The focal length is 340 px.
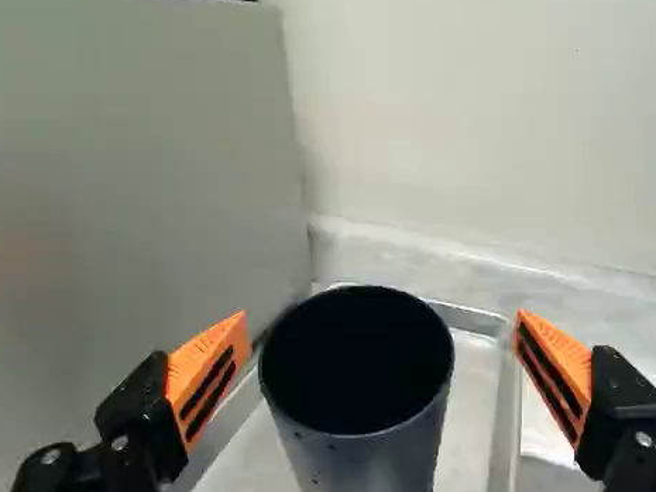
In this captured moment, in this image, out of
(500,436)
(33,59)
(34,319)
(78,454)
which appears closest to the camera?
(78,454)

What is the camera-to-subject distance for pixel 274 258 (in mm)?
359

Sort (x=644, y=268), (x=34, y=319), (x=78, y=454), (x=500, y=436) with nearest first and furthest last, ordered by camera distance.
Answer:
(x=78, y=454) < (x=34, y=319) < (x=500, y=436) < (x=644, y=268)

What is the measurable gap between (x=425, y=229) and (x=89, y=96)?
0.32 metres

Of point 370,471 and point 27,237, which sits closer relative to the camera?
point 370,471

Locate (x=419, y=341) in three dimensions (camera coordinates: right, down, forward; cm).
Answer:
(4.9, 5.1, 17.5)

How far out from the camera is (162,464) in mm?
123

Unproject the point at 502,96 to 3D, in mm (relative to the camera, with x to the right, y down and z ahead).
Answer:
(161, -138, 289)

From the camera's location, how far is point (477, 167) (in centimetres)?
32.8

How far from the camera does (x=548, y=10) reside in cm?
24.5

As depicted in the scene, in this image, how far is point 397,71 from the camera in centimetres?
32.9

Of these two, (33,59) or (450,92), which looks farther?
(450,92)

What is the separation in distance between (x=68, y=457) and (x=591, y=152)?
0.38 m

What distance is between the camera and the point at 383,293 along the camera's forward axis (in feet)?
0.59

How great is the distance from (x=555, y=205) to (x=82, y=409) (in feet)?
1.33

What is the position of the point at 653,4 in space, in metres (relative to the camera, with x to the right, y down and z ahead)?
(0.240, -0.179, 0.209)

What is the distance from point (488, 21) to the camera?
0.27m

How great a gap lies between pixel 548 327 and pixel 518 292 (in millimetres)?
222

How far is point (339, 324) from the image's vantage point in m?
0.19

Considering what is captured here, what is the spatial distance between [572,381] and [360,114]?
0.33 meters

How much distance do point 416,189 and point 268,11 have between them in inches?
8.54

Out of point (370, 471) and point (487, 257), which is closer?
point (370, 471)

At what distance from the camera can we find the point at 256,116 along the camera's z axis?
0.29 m
